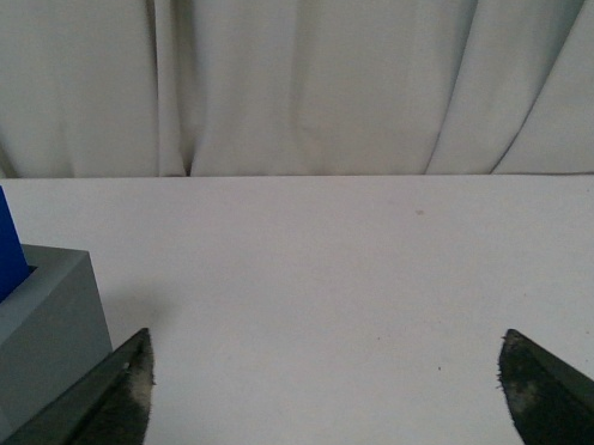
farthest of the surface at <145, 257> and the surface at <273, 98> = the surface at <273, 98>
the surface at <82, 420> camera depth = 0.07 meters
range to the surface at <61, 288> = 0.25 meters
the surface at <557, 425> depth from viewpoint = 0.08 meters
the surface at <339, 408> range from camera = 0.29 meters
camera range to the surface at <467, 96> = 0.51 meters
